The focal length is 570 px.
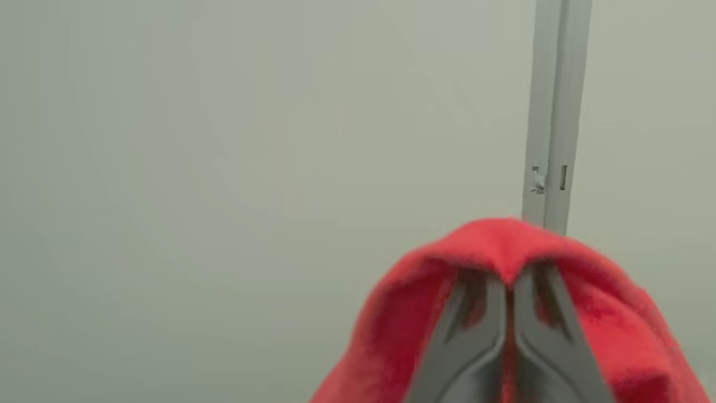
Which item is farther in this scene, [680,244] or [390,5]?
[680,244]

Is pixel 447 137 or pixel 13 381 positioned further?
pixel 13 381

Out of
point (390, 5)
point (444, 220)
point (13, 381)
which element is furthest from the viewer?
point (13, 381)

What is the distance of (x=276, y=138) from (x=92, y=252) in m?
0.254

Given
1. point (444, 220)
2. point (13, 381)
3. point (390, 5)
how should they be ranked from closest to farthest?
1. point (390, 5)
2. point (444, 220)
3. point (13, 381)

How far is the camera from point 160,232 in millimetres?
727

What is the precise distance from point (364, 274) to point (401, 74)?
25.6cm

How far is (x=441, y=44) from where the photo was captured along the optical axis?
66.0cm

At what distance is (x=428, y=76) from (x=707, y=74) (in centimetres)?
37.0

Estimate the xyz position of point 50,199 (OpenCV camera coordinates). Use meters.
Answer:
(-0.337, 0.000, 0.718)

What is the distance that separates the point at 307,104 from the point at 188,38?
0.139 meters

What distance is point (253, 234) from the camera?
2.383ft

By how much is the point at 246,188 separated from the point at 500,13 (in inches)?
14.27

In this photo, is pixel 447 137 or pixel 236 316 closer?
pixel 447 137

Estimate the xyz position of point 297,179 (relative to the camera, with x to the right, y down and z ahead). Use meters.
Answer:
(-0.068, -0.026, 0.707)

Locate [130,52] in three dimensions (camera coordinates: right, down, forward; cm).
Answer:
(-23.5, -15.8, 67.2)

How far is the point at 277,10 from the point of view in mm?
656

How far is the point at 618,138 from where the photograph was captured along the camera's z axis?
69.5cm

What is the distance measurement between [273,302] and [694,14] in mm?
649

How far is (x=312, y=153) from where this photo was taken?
0.698 meters

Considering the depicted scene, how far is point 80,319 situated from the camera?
759 mm

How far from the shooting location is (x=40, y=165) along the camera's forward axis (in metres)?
0.706

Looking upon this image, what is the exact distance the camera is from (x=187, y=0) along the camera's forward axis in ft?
2.153
